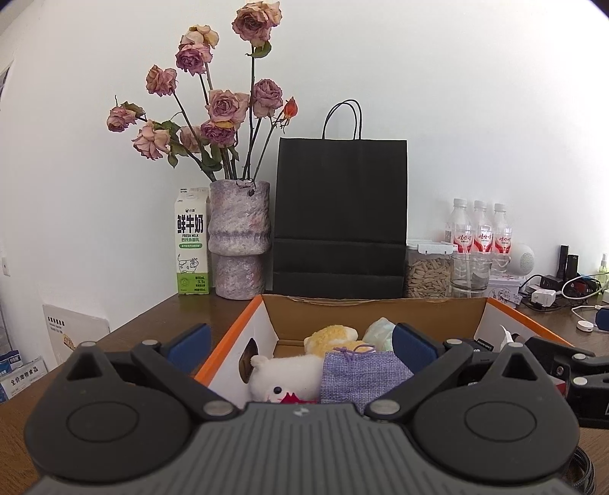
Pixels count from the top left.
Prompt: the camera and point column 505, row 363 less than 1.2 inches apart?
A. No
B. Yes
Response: A.

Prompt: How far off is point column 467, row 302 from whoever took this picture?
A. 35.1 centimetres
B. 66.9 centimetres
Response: A.

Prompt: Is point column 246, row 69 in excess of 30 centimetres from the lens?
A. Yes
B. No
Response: A.

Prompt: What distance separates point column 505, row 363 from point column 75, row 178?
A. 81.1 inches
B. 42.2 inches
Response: B.

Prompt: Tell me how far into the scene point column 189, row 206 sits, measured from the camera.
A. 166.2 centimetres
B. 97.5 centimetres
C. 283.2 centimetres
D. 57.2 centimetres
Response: D.

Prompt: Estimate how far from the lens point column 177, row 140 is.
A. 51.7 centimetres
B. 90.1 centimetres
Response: A.

